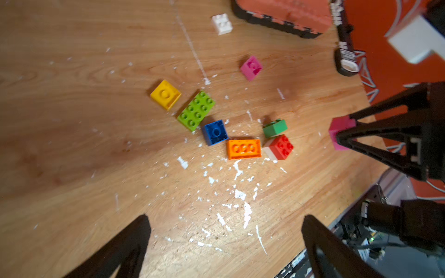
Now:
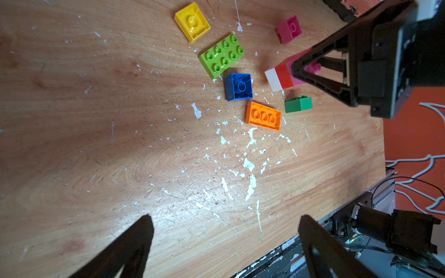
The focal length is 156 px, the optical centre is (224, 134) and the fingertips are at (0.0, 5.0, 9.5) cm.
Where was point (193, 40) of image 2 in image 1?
[169, 107]
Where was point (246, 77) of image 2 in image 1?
[219, 123]
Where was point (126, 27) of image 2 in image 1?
[115, 117]
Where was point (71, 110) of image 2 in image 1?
[83, 194]
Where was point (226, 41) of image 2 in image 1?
[196, 98]
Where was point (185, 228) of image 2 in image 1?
[192, 267]
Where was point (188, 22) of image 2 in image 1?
[162, 96]
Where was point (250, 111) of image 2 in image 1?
[230, 148]
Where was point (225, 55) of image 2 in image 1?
[197, 110]
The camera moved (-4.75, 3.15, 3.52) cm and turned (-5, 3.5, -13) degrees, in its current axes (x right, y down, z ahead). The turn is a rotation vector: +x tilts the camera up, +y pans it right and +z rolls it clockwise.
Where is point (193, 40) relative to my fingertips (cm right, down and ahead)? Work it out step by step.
Same point in image 1: (169, 107)
Lens distortion: small, but non-square pixels can throw off triangulation
Depth by eye: about 18.8 cm
Right of the camera: about -3.8 cm
Down from the camera: about -10.7 cm
From the fingertips = (right, down, depth) - fingertips = (-3.8, -10.7, 18.8) - (0.0, 5.0, 9.5) = (-3.8, -15.7, 9.3) cm
If I closed now, would that point be between the fingertips? no
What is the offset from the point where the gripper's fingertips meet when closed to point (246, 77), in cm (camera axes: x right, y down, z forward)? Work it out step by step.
Same point in image 1: (219, 123)
Lens distortion: small
With the camera's turn undone = (219, 123) rotated by (5, -3.5, 13) degrees = (214, 107)
Parallax in x = 214 - 246 = -32 px
Pixels from centre = 214 - 224 = -10 px
Depth = (focal length * move right - pixels from centre * move ahead) / parallax = (156 * (-4.75) - (-10) * 3.52) / (-32) = (-741 - (-35.2)) / (-32) = -705.8 / (-32) = 22.1 cm
Right of the camera: about 3.1 cm
Down from the camera: about -7.6 cm
From the fingertips = (right, down, depth) - fingertips = (3.1, -7.6, 22.1) - (0.0, 5.0, 9.5) = (3.1, -12.6, 12.6) cm
If I closed now, would that point be between the fingertips? no
